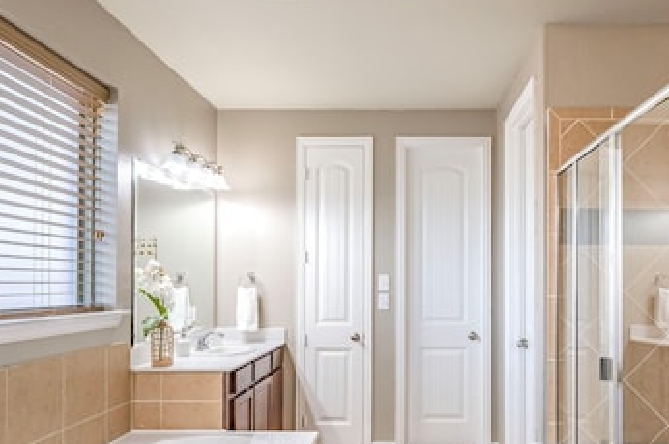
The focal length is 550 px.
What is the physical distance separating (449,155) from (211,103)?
1759 millimetres

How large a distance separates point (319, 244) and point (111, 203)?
63.8 inches

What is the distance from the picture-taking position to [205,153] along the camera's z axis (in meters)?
4.13

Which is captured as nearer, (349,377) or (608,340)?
(608,340)

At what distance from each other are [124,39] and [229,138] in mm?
1377

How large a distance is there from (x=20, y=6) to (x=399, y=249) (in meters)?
2.56

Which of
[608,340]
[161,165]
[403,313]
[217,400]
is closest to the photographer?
[608,340]

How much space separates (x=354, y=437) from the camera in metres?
3.95

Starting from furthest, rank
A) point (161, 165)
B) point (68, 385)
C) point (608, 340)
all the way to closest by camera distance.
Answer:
point (161, 165) → point (68, 385) → point (608, 340)

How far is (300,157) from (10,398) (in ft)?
8.40

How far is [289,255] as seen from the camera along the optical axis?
4.18 meters

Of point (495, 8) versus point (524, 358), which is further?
point (524, 358)

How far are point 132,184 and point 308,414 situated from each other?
2.05 meters

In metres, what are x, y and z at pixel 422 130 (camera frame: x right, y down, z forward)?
(0.67, -0.67, 4.09)

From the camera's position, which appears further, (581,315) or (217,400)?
(217,400)

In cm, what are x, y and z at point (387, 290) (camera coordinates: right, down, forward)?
(41, 51, 401)

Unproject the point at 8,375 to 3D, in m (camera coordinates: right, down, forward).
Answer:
(-1.11, 0.54, 2.08)

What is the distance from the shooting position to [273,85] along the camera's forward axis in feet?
12.4

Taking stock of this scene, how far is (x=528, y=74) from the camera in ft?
9.93

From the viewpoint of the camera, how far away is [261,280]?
13.7 ft

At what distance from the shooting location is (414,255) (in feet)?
13.2

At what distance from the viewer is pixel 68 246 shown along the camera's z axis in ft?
8.64

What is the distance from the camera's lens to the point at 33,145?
7.90 feet
